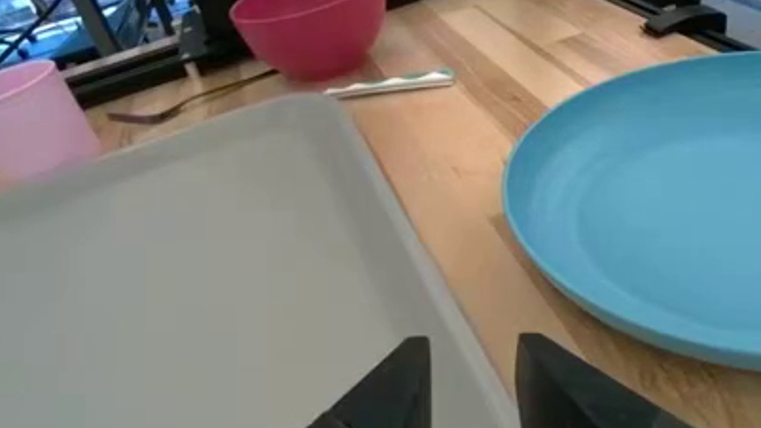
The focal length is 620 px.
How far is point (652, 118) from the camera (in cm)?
38.7
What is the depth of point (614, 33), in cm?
53.8
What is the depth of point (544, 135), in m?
0.374
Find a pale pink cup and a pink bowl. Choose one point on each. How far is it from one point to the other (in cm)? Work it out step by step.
Pale pink cup: pixel (25, 135), depth ~ 50.4 cm
Pink bowl: pixel (307, 21), depth ~ 52.8 cm
Offset in the image plane ~ 25.2 cm
Depth offset = 52.8 - 50.4 = 2.4 cm
Distance = sqrt(offset in the image plane**2 + depth offset**2) = sqrt(25.2**2 + 2.4**2) = 25.3 cm
